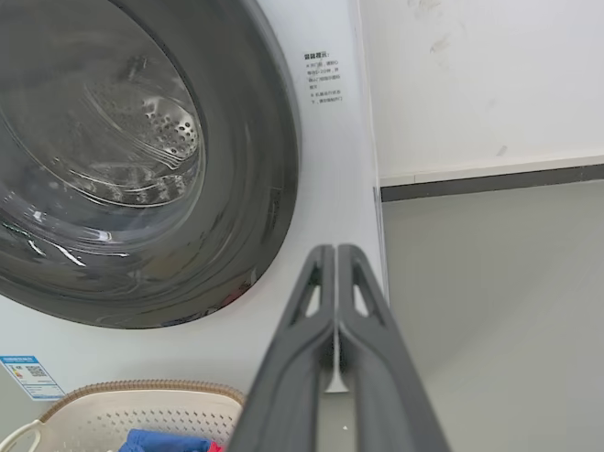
Q1. Which object, the spot at pixel column 164, row 96 or the spot at pixel column 225, row 0, has more distance to the camera? Answer in a sentence.
A1. The spot at pixel column 164, row 96 lies farther out.

Q2. Tell me the distance from the camera to the spot at pixel column 346, row 108. Answer in a sentence.
A2. The camera is 421 mm from the spot at pixel column 346, row 108.

Q3. How far does the spot at pixel column 178, row 319 lie from the point of view of this shot? Answer in a sentence.
A3. That's 546 mm.

Q4. From the camera, how far is the spot at pixel column 521, row 250? Answer in a sentence.
A4. Its depth is about 903 mm.

Q5. How far is the spot at pixel column 486, row 160 from where the picture was taken? Tell me briefly.
A5. Estimated at 1056 mm.

